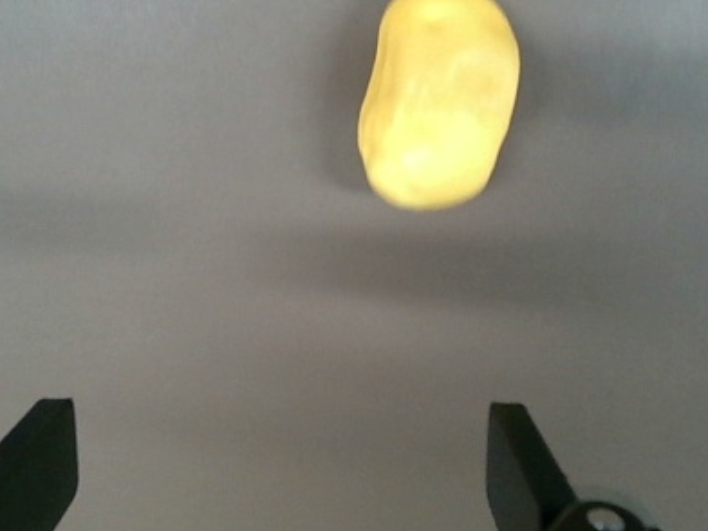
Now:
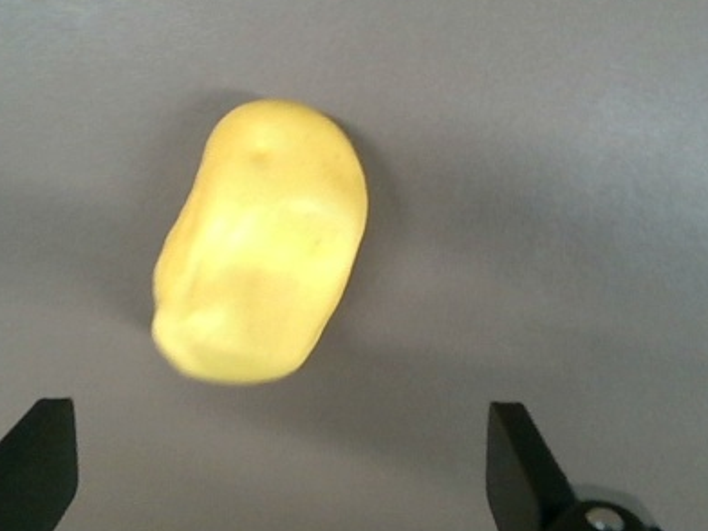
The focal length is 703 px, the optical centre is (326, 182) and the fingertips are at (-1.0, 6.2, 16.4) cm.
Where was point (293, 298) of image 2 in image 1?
[477, 130]
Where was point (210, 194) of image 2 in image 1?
[400, 60]
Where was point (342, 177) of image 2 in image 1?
[497, 31]
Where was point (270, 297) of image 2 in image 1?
[459, 132]
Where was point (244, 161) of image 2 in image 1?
[422, 30]
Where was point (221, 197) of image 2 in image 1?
[409, 61]
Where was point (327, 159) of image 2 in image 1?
[485, 18]
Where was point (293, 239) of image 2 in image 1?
[469, 84]
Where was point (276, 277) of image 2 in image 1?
[461, 116]
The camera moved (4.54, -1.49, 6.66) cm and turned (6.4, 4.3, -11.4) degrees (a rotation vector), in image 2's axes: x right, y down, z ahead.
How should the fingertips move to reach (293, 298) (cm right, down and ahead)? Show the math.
Same point in image 1: (477, 130)
Lens distortion: small
With the camera's turn undone = (477, 130) rotated by (-6.4, -4.3, 11.4) degrees = (422, 234)
Disparity in x = 422 - 293 = 129 px
Pixels from centre = 422 - 326 = 96 px
Depth = (focal length * move right - pixels from centre * move ahead) / disparity = (703 * 4.54 - 96 * 6.66) / 129 = (3191.62 - 639.36) / 129 = 2552.26 / 129 = 19.8 cm
Right of the camera = (x - centre x) * depth / focal length = (293 - 326) * 19.8 / 703 = -0.9 cm
Down from the camera = (y - centre y) * depth / focal length = (298 - 182) * 19.8 / 703 = 3.3 cm
Offset = (right, down, depth) - fingertips = (-0.9, 3.3, 19.8) - (-1.0, 6.2, 16.4) = (0.1, -2.9, 3.4) cm
Is that point where the fingertips would close? no
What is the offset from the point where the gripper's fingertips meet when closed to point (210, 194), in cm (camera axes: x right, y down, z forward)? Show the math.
Same point in image 1: (400, 60)
Lens distortion: small
With the camera's turn undone = (400, 60) rotated by (-6.4, -4.3, 11.4) degrees = (361, 151)
Disparity in x = 361 - 210 = 151 px
Pixels from centre = 361 - 326 = 35 px
Depth = (focal length * move right - pixels from centre * move ahead) / disparity = (703 * 4.54 - 35 * 6.66) / 151 = (3191.62 - 233.1) / 151 = 2958.52 / 151 = 19.6 cm
Right of the camera = (x - centre x) * depth / focal length = (210 - 326) * 19.6 / 703 = -3.2 cm
Down from the camera = (y - centre y) * depth / focal length = (194 - 182) * 19.6 / 703 = 0.3 cm
Offset = (right, down, depth) - fingertips = (-3.2, 0.3, 19.6) - (-1.0, 6.2, 16.4) = (-2.2, -5.9, 3.2) cm
Is that point where the fingertips would close? no
